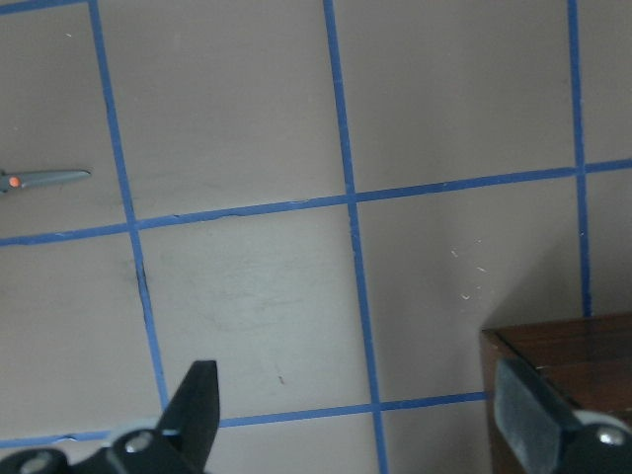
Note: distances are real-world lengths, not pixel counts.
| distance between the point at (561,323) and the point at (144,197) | 0.47 m. |
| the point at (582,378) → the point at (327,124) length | 0.34 m. |
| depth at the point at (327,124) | 0.49 m. |
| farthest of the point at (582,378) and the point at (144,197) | The point at (144,197). |
